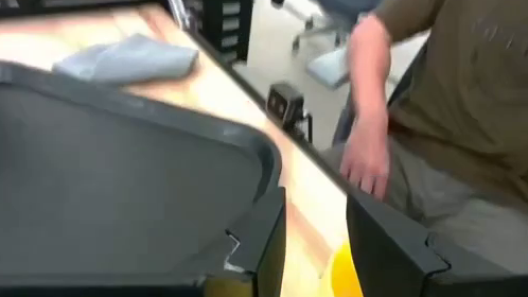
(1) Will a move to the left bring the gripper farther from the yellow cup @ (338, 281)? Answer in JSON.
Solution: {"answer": true}
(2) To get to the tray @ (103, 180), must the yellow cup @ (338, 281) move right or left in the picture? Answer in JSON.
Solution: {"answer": "left"}
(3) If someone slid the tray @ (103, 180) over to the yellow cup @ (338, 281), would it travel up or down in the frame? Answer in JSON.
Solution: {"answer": "down"}
